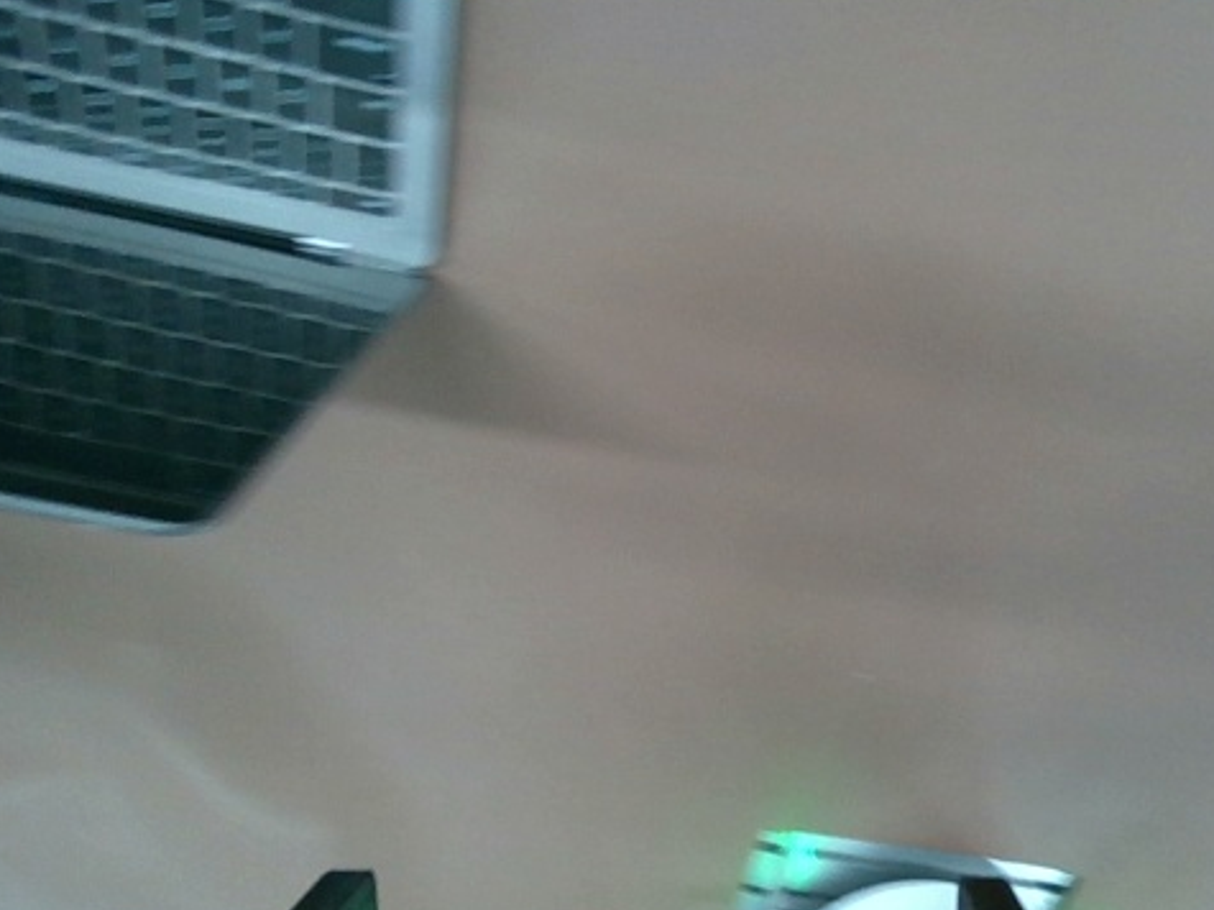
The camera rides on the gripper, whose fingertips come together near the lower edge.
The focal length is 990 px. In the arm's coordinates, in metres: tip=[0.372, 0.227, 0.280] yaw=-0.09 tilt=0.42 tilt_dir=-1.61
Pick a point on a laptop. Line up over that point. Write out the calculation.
Laptop: pixel (187, 118)
Going straight down, the gripper lands at: (691, 331)
Error right in the image ≈ -0.179 m
Error up in the image ≈ 0.087 m
Image right, in the arm's axes = (cos(yaw), sin(yaw)) = (cos(-0.09), sin(-0.09)) = (0.996, -0.090)
Image up, in the arm's axes = (-sin(yaw), cos(yaw)) = (0.090, 0.996)
Move = error right × image right + error up × image up = -0.179 × (0.996, -0.090) + 0.087 × (0.090, 0.996) = (-0.170, 0.103) m
Goal = tip + move = (0.372, 0.227) + (-0.170, 0.103) = (0.202, 0.330) m
Length of the move = √((-0.170)² + 0.103²) = 0.199 m
Lined up already (within 0.02 m)? 0.199 ≥ 0.02, so no
